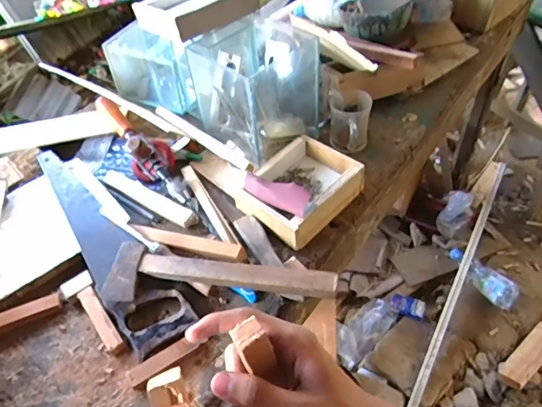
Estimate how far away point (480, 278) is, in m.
1.325
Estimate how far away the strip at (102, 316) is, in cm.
59.0
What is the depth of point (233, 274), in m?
0.583
